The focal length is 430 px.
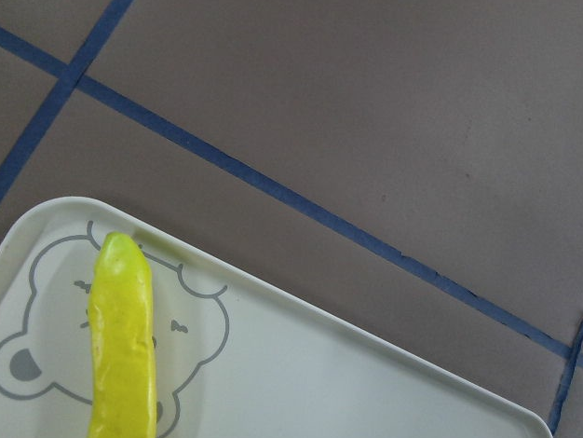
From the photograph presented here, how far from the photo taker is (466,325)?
0.31 meters

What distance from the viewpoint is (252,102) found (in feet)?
0.92

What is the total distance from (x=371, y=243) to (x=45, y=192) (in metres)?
0.20

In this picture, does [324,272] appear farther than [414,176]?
No

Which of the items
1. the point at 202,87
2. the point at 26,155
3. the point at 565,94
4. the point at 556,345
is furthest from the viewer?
the point at 565,94

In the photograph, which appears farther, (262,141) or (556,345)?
(556,345)

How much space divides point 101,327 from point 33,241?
0.07 meters

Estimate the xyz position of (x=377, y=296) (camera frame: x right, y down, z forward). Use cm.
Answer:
(5.8, 5.2, 28.9)

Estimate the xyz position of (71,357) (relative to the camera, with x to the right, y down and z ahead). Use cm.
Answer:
(-11.9, 7.5, 23.4)

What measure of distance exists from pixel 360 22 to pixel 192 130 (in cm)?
14.5

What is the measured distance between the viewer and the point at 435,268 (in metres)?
0.30

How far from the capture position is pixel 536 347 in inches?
12.68

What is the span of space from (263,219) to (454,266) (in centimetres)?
14.3

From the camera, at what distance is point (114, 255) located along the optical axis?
0.22 meters

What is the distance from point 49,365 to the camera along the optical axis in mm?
230

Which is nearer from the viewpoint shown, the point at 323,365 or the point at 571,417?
the point at 323,365

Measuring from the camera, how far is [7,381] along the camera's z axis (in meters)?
0.22

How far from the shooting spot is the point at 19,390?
0.23 m

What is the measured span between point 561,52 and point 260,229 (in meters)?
0.30

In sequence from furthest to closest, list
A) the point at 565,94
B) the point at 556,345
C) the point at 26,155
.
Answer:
the point at 565,94 > the point at 556,345 > the point at 26,155

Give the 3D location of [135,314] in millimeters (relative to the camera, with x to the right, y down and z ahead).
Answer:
(-78, 48, 216)

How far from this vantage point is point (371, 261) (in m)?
0.29

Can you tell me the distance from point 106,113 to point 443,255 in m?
0.24
